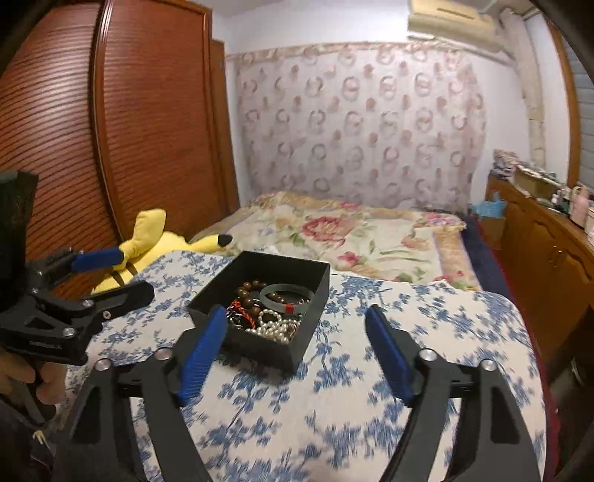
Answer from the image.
> The spot at pixel (203, 250) closer than the spot at pixel (267, 322)? Reply YES or NO.
NO
> I want to know how far the spot at pixel (136, 146) is from the spot at pixel (277, 410). [cm]
about 102.6 cm
> Along the camera's depth axis, how much farther is the spot at pixel (352, 210) than the spot at pixel (172, 110) in cm?
about 47.5 cm
> How far does the spot at pixel (277, 410) lie from the point of view of this shot in cm?
about 17.6 cm
